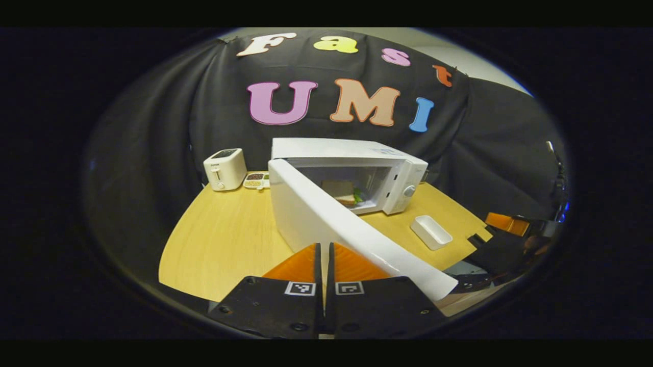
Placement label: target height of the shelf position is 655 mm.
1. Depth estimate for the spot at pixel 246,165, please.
74.7 cm.
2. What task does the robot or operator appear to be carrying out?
The gripper appears to be operating the door of a microwave oven.
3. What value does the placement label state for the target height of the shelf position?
655 mm
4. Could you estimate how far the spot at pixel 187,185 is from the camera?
58.0 cm.
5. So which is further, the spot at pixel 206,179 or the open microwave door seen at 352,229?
The spot at pixel 206,179.
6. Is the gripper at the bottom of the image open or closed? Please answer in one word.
Closed
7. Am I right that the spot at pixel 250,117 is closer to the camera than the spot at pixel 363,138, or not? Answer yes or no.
Yes.
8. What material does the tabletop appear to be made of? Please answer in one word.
Wood
